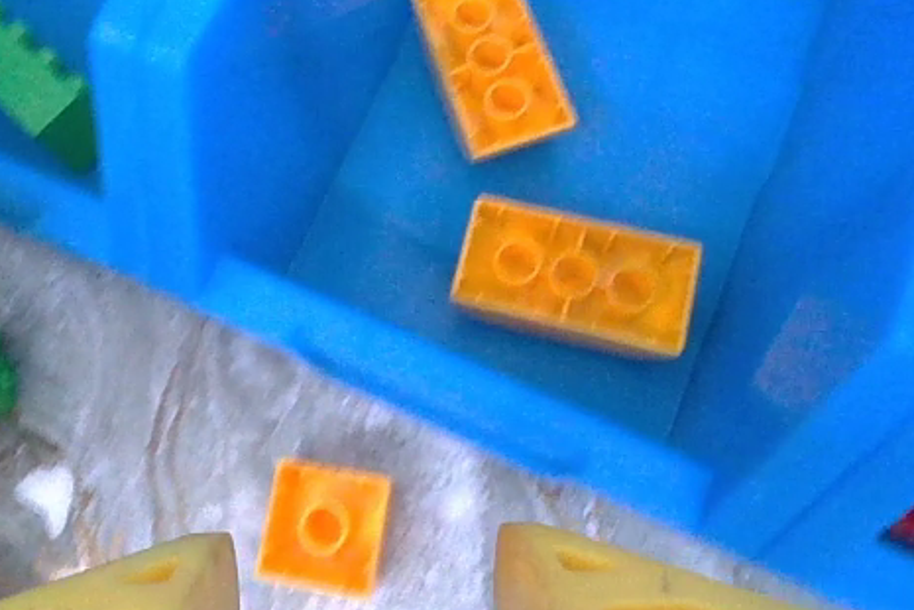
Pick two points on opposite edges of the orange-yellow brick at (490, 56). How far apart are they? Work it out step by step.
Physical span ≈ 3.4 cm
Opposite edges: (436, 77), (541, 38)
Span in pixels = √((541 - 436)² + (77 - 38)²) = 112 px
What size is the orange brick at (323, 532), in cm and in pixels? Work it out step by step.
Physical span ≈ 3.2 cm
Opposite edges: (314, 587), (335, 467)
Span in pixels = √((335 - 314)² + (587 - 467)²) = 122 px
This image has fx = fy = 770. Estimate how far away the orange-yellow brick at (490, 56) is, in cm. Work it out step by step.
Depth = focal length · physical span / span in pixels = 770 · 3.4 / 112 = 23.4 cm
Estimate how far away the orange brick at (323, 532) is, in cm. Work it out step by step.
Depth = focal length · physical span / span in pixels = 770 · 3.2 / 122 = 20.2 cm
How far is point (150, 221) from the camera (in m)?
0.183
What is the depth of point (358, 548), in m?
0.207
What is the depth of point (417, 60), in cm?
26.4
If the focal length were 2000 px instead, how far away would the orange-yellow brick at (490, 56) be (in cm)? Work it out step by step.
Depth = focal length · physical span / span in pixels = 2000 · 3.4 / 112 = 60.7 cm
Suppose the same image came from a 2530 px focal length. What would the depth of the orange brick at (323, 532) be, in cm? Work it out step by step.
Depth = focal length · physical span / span in pixels = 2530 · 3.2 / 122 = 66.4 cm
